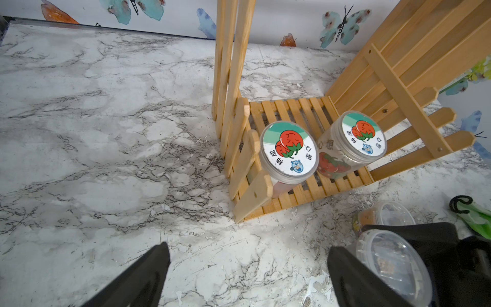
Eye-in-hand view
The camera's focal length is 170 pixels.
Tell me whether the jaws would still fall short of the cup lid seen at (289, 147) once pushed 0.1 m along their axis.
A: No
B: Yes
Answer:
B: Yes
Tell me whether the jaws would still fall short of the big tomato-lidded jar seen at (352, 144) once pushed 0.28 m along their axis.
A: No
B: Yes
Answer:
A: No
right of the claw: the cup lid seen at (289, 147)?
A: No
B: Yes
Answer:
B: Yes
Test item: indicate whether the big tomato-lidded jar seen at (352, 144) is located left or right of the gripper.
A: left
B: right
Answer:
B: right
